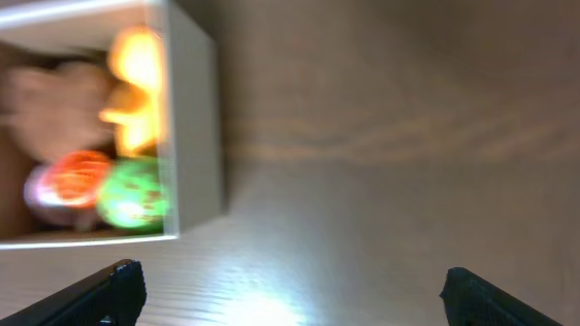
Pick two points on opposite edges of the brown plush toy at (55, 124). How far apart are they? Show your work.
True size ~ 7.7 cm
Edges: (54, 72), (56, 160)
Apparent size = sqrt((56 - 54)**2 + (160 - 72)**2) = 88 px
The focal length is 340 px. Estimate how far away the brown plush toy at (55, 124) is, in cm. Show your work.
Depth = focal length * true size / apparent size = 340 * 7.7 / 88 = 29.8 cm
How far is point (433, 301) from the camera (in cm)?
30.7
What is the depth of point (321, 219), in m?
0.324
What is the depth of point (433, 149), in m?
0.310
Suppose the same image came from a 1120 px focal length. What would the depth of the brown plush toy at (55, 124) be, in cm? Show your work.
Depth = focal length * true size / apparent size = 1120 * 7.7 / 88 = 98.0 cm
